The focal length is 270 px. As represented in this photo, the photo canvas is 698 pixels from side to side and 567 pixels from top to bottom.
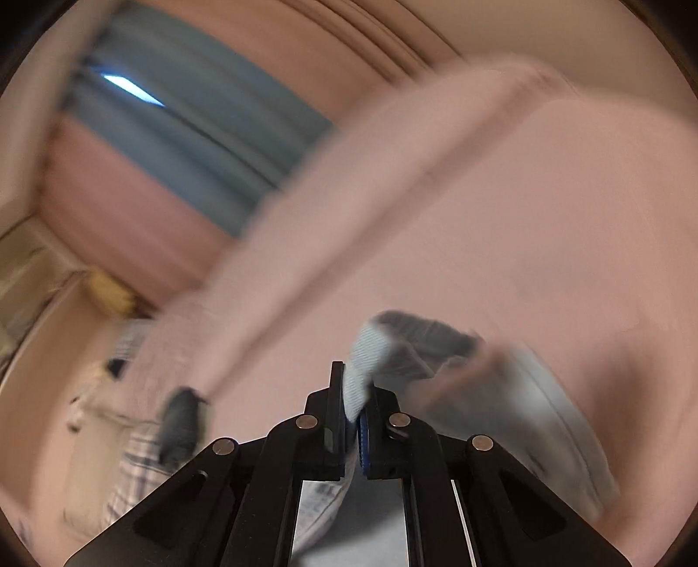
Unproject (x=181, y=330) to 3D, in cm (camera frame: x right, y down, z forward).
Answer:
(-75.2, 20.3, 104.4)

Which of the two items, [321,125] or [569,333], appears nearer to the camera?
[569,333]

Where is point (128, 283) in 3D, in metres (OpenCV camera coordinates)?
(-1.378, -0.025, 1.289)

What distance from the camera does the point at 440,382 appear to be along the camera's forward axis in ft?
0.659

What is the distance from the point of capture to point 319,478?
67mm

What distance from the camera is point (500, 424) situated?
0.149 m

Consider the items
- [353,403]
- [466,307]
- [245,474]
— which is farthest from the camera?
[466,307]

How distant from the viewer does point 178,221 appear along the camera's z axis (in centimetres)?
118.7

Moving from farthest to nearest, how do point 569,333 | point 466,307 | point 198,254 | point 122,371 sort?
point 198,254, point 122,371, point 466,307, point 569,333

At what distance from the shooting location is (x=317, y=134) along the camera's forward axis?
1.061 meters

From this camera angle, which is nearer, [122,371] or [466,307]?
[466,307]

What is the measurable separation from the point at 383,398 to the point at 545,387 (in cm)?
13.3

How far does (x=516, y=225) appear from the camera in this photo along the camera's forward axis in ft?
0.767

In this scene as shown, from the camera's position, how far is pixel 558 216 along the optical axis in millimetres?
194

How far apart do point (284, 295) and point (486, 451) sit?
492 millimetres

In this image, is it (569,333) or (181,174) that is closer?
(569,333)

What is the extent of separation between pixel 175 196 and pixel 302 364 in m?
1.212

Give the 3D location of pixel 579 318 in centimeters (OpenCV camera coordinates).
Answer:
(16.8, 2.3, 14.3)

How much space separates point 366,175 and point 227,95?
94.4 centimetres

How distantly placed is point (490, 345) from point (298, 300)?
1.273 ft

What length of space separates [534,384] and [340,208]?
40.6 centimetres

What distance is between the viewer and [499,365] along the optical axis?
0.176 meters

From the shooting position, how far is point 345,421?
83 millimetres
